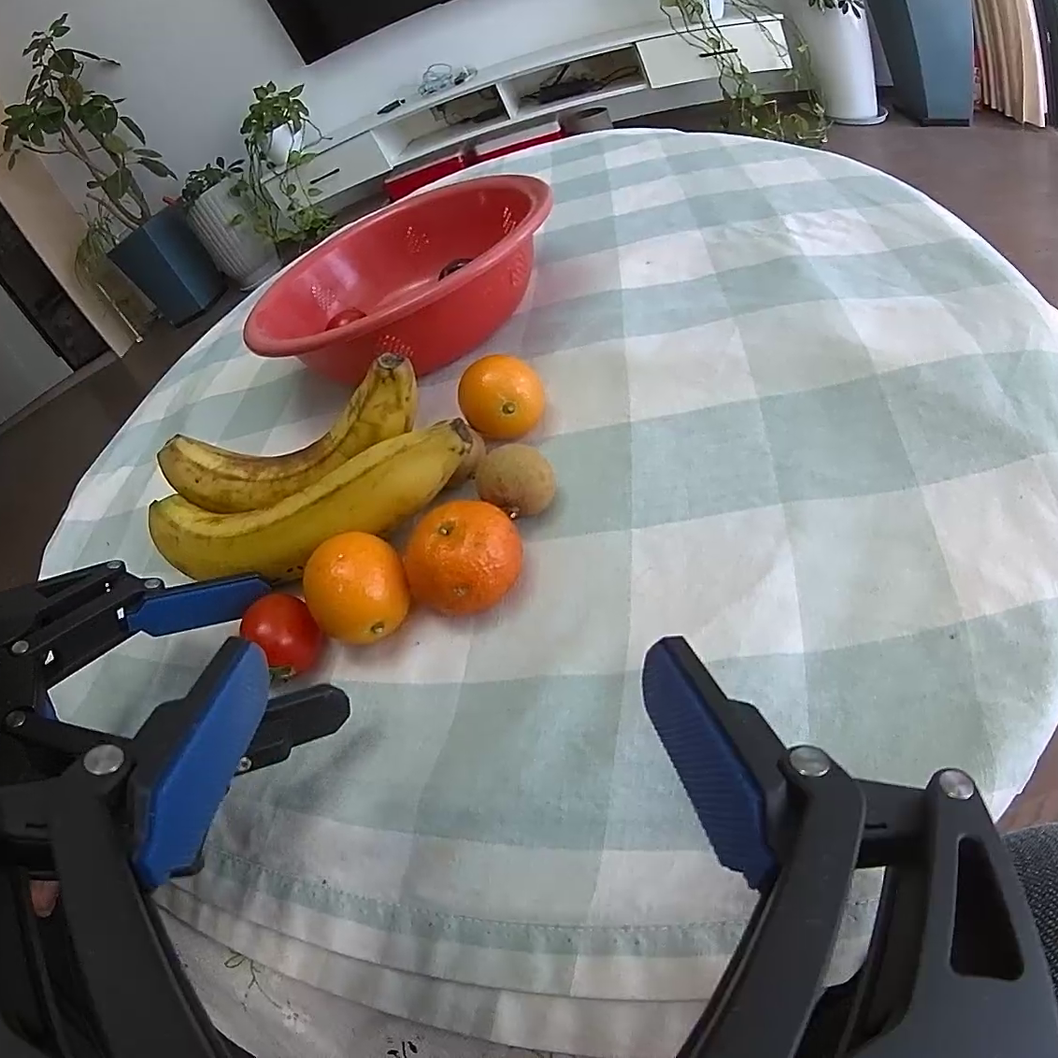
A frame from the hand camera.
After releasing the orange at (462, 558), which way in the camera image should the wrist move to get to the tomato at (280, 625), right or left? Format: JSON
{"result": "left"}
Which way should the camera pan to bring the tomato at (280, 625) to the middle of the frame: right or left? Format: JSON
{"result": "left"}
